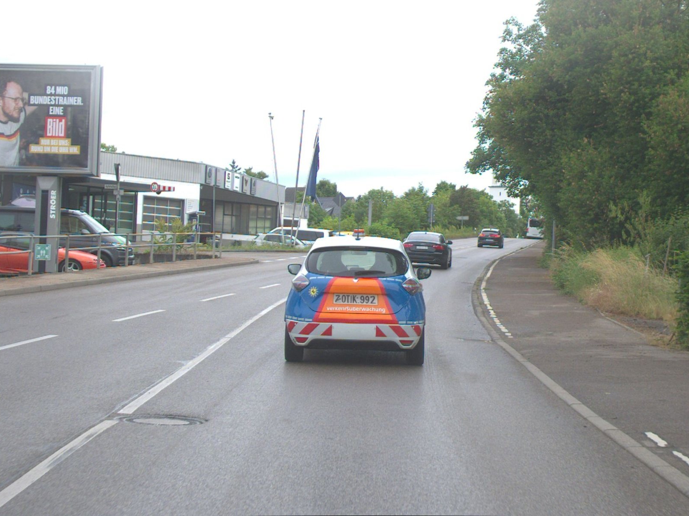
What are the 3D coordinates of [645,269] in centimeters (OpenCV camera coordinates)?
(660, 25, 3228)

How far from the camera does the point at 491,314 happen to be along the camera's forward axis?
2877 cm

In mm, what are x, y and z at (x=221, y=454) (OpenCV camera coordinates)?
(-833, 1323, 10001)

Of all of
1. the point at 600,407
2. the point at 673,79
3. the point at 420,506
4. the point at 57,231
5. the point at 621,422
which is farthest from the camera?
the point at 673,79

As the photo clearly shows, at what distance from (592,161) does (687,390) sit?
26.6 metres

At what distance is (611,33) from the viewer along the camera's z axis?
42.8m

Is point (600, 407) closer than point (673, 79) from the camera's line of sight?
Yes

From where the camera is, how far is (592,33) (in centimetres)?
4289

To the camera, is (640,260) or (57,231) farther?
(57,231)

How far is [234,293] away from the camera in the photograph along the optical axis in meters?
31.1

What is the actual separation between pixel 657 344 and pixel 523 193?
55153 mm

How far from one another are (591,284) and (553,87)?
1200 cm

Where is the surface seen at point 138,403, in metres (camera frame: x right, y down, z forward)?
(-1.79, 1.25, 12.83)

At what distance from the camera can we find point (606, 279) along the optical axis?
112 feet

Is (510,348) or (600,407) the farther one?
(510,348)

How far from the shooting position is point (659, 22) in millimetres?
42317

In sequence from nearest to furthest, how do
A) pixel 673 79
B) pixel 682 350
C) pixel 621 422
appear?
pixel 621 422 < pixel 682 350 < pixel 673 79

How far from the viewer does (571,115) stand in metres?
45.0

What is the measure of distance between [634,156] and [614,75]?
238 cm

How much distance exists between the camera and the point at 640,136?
41.8m

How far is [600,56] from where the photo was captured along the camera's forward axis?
42607 mm

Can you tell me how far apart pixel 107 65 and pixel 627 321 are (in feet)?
55.4

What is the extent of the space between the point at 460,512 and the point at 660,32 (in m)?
34.9
